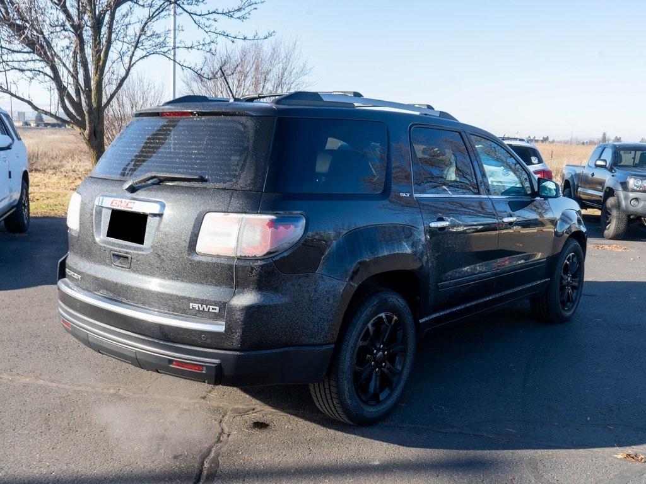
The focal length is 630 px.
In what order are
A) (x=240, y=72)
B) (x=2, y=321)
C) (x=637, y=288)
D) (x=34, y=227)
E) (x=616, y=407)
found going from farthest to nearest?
(x=240, y=72), (x=34, y=227), (x=637, y=288), (x=2, y=321), (x=616, y=407)

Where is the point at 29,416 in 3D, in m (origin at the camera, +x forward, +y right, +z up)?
(3.61, -1.67, -1.00)

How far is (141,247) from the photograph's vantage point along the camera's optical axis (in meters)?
3.33

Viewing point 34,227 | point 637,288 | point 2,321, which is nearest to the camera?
point 2,321

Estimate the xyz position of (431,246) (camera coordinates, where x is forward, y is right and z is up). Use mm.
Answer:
(4070, 700, -30)

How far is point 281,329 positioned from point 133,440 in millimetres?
1041

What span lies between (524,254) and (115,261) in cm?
334

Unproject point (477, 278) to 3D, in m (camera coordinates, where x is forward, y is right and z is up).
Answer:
(4.65, 1.13, -0.27)

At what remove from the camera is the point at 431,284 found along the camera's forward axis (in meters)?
4.14

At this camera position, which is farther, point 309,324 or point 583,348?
point 583,348

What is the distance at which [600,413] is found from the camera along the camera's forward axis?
4043 mm

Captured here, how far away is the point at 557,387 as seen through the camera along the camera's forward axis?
14.5ft

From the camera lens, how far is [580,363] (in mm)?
4949

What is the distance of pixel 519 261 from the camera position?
17.1ft

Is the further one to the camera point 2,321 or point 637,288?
point 637,288

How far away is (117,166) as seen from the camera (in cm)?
372

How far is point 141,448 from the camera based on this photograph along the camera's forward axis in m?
3.30

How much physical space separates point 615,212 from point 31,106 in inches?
458

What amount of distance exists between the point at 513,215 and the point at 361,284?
193 cm

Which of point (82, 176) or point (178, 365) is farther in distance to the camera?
point (82, 176)

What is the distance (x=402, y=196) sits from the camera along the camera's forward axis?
3871 millimetres

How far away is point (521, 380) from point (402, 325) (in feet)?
3.97

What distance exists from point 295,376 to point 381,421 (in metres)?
0.82
